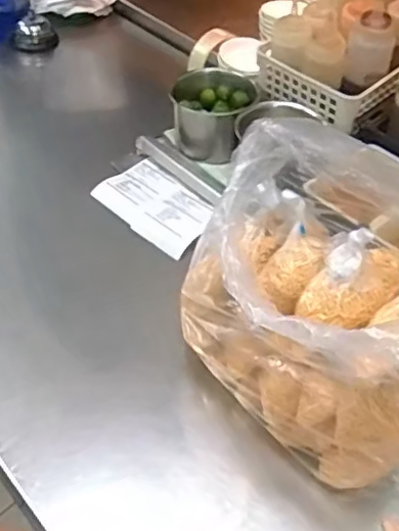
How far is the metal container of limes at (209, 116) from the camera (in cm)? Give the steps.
Edge pixels: (215, 67), (215, 165)
True size ~ 13.5 cm
Apparent size = 165 - 67 = 98 px
Focal length ~ 620 px
Depth = focal length * true size / apparent size = 620 * 13.5 / 98 = 85.4 cm
